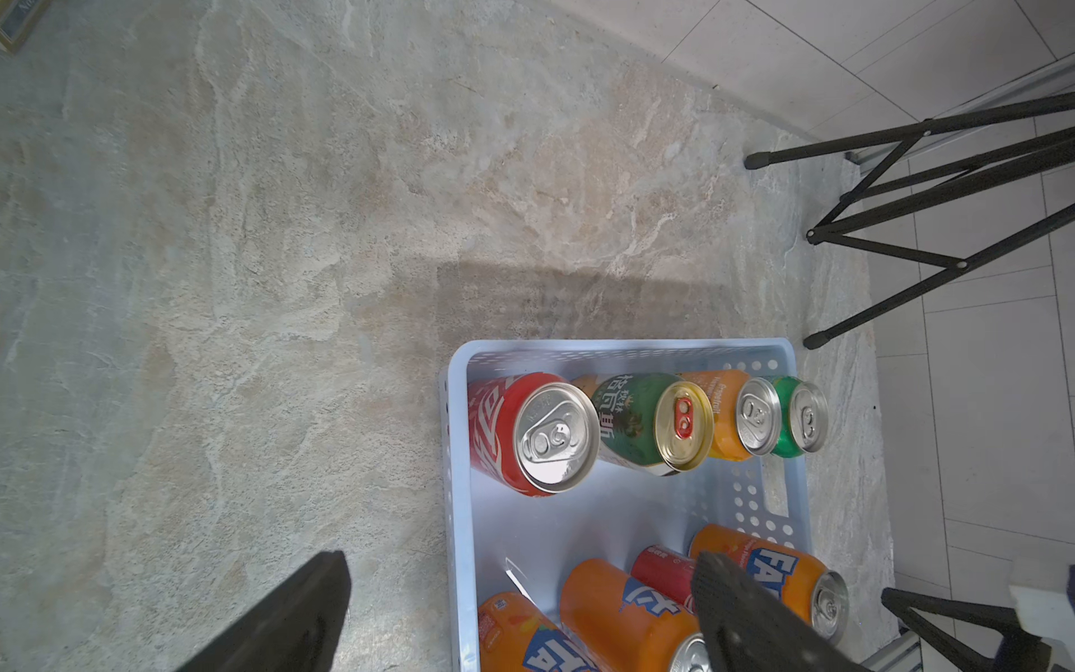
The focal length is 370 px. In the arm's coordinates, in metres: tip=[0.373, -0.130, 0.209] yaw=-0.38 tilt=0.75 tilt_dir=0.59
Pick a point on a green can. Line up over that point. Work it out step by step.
Green can: pixel (804, 404)
Where the gripper would land: (395, 462)
Offset right in the image: about 0.294 m
Offset up in the image: about 0.037 m
Image right, in the arm's axes = (cos(yaw), sin(yaw)) = (cos(-0.38), sin(-0.38)) = (0.929, -0.371)
Image up, in the arm's axes = (-sin(yaw), cos(yaw)) = (0.371, 0.929)
Move = offset right * image right + offset up * image up = 0.294 * (0.929, -0.371) + 0.037 * (0.371, 0.929) = (0.287, -0.075) m
Goal = tip + move = (0.373, -0.130) + (0.287, -0.075) = (0.660, -0.205) m
Length of the move = sqrt(0.287^2 + (-0.075)^2) = 0.297 m
Lined up before the move (within 0.02 m)? 0.297 >= 0.02, so no
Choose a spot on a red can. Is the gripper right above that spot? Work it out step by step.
Red can: pixel (535, 428)
Where the gripper would land: (395, 462)
Offset right in the image: about 0.050 m
Offset up in the image: about 0.026 m
Image right, in the arm's axes = (cos(yaw), sin(yaw)) = (cos(-0.38), sin(-0.38)) = (0.929, -0.371)
Image up, in the arm's axes = (-sin(yaw), cos(yaw)) = (0.371, 0.929)
Move = offset right * image right + offset up * image up = 0.050 * (0.929, -0.371) + 0.026 * (0.371, 0.929) = (0.056, 0.006) m
Goal = tip + move = (0.373, -0.130) + (0.056, 0.006) = (0.429, -0.124) m
Length of the move = sqrt(0.056^2 + 0.006^2) = 0.056 m
Lined up (within 0.02 m)? 0.056 >= 0.02, so no
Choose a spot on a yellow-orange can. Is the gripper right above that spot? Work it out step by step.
Yellow-orange can: pixel (636, 631)
Where the gripper would land: (395, 462)
Offset right in the image: about 0.138 m
Offset up in the image: about -0.097 m
Image right, in the arm's axes = (cos(yaw), sin(yaw)) = (cos(-0.38), sin(-0.38)) = (0.929, -0.371)
Image up, in the arm's axes = (-sin(yaw), cos(yaw)) = (0.371, 0.929)
Move = offset right * image right + offset up * image up = 0.138 * (0.929, -0.371) + (-0.097) * (0.371, 0.929) = (0.092, -0.141) m
Goal = tip + move = (0.373, -0.130) + (0.092, -0.141) = (0.465, -0.271) m
Length of the move = sqrt(0.092^2 + (-0.141)^2) = 0.168 m
Lined up (within 0.02 m)? 0.168 >= 0.02, so no
